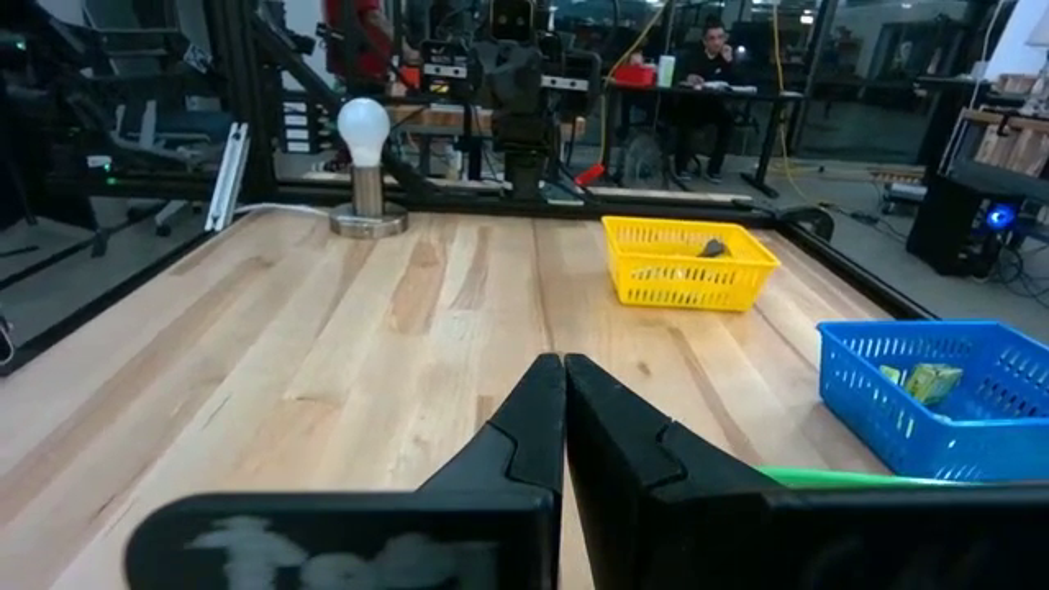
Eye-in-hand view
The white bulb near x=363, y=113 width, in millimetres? Around 55 millimetres, I'd say.
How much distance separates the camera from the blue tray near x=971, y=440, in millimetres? About 289 millimetres from the camera.
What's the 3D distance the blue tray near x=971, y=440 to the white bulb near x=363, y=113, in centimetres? They're about 60.1 centimetres apart.
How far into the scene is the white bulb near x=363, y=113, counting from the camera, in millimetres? Close to 606 millimetres.
